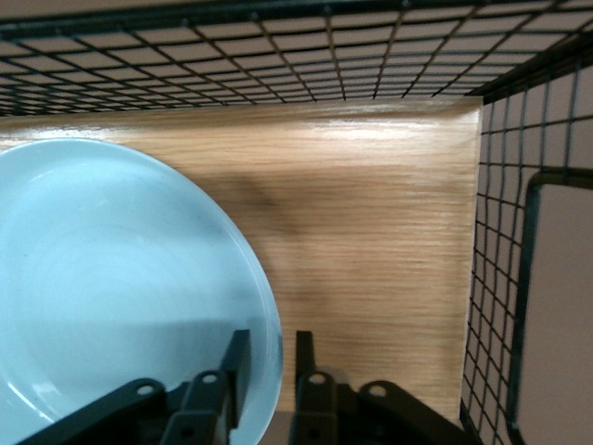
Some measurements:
Checking: how far is the surface at 10,313 from my camera right now? In centimeters, please. 19
How long would a straight line from the surface at 270,280 to the surface at 161,184 be? In centimeters, please. 7
From the viewpoint of this shot, is the surface at 152,170 under 10 centimetres away? Nope.
